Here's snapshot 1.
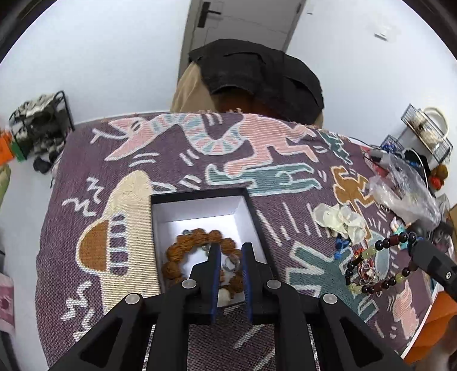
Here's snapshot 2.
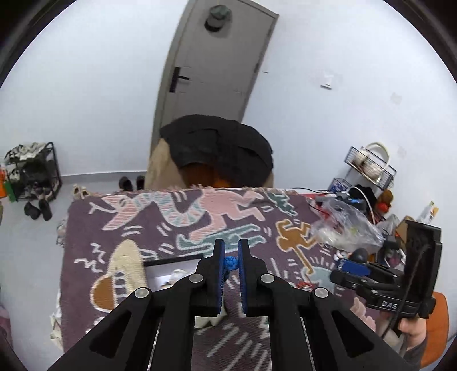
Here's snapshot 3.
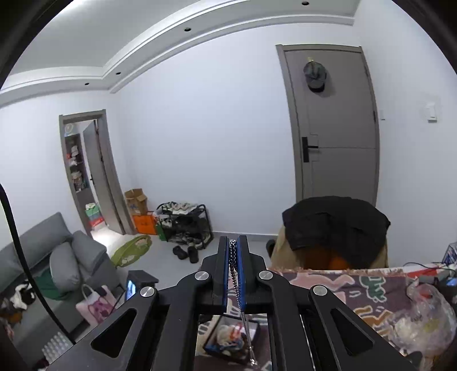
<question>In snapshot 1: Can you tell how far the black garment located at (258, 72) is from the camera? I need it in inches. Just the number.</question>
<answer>19.2</answer>
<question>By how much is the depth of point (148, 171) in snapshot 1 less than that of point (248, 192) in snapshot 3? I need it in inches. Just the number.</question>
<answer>61.9</answer>
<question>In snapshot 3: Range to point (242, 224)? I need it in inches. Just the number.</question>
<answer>78.9</answer>
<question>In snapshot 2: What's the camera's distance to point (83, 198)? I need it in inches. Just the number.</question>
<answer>12.7</answer>
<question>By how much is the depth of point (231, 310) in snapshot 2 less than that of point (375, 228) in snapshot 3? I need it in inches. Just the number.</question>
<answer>10.0</answer>
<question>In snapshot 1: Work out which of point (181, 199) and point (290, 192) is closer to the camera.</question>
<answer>point (181, 199)</answer>
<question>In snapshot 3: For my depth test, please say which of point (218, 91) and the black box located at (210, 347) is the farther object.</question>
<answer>point (218, 91)</answer>
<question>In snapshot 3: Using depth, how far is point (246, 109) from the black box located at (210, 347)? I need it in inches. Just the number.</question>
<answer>67.4</answer>
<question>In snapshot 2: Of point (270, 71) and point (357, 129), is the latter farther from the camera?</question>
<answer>Nope</answer>
